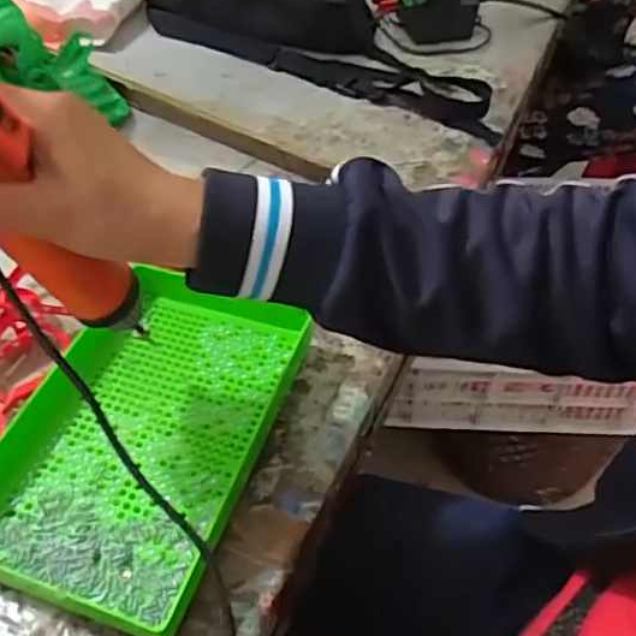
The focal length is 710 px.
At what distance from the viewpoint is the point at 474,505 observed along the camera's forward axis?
57.1 centimetres

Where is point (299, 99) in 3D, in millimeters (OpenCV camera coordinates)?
(-20, -236, 784)

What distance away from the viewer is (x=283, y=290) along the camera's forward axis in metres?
0.375

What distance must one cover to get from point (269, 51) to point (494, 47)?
0.268 meters

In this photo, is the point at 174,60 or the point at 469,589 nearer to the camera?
the point at 469,589

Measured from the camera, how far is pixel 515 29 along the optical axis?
90.9 cm

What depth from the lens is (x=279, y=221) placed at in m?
0.364

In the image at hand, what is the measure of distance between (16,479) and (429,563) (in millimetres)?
294

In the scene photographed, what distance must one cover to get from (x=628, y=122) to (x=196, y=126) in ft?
2.485

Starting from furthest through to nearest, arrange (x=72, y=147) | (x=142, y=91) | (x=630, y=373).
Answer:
1. (x=142, y=91)
2. (x=630, y=373)
3. (x=72, y=147)

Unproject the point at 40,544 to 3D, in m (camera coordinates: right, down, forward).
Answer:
(-0.163, 0.133, 0.409)

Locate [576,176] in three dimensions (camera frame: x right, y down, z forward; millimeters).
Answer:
(446, -244, 1254)

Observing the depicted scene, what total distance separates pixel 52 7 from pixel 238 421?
0.629 m

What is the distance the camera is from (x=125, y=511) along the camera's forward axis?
426 millimetres

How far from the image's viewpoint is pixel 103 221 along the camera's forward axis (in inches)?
12.19

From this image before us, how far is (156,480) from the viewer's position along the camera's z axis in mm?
443

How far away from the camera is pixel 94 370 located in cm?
50.0

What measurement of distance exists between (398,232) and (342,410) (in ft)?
0.643

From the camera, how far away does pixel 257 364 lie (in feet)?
1.672

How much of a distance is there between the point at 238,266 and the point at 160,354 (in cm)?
17.5

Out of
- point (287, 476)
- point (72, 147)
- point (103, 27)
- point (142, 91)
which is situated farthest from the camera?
point (103, 27)

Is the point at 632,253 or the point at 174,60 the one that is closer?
the point at 632,253

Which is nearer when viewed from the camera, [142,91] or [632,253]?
[632,253]
